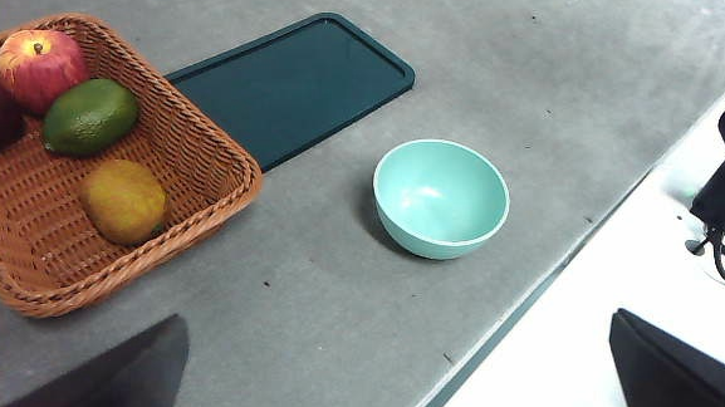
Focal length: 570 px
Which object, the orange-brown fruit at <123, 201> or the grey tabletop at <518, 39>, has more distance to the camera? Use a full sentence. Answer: Comparing the grey tabletop at <518, 39> and the orange-brown fruit at <123, 201>, the more distant object is the grey tabletop.
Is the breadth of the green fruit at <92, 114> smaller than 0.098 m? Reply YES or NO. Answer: YES
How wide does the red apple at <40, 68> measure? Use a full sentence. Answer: The width across the red apple at <40, 68> works out to 0.069 m.
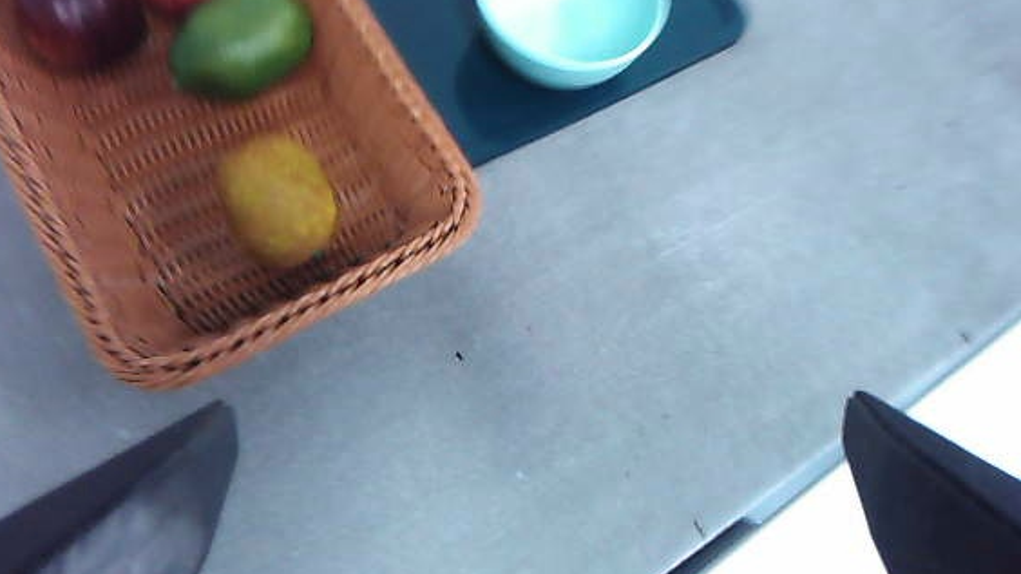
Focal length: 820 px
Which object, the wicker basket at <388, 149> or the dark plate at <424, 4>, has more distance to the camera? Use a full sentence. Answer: Comparing the dark plate at <424, 4> and the wicker basket at <388, 149>, the more distant object is the dark plate.
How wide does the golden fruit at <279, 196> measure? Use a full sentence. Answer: The width across the golden fruit at <279, 196> works out to 0.051 m.
